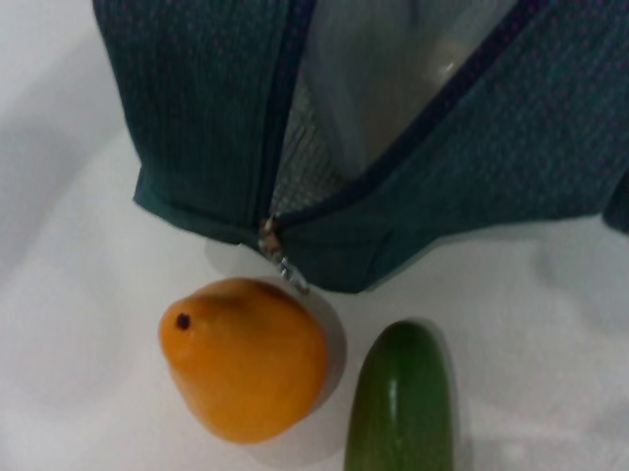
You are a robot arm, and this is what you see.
camera range to the pear at (244,358) = 24.9 cm
distance to pixel (4,205) minus distance to pixel (464,319) = 5.2 cm
closest between pixel (480,297) and pixel (443,379) = pixel (443,379)
distance camera to pixel (142,417) = 31.8 cm
distance to pixel (29,114) minus distance to pixel (576,340) = 8.0 cm
d(the pear at (244,358), pixel (480,297)) = 13.7 cm
real distance pixel (576,340) to pixel (443,379) = 8.2 cm
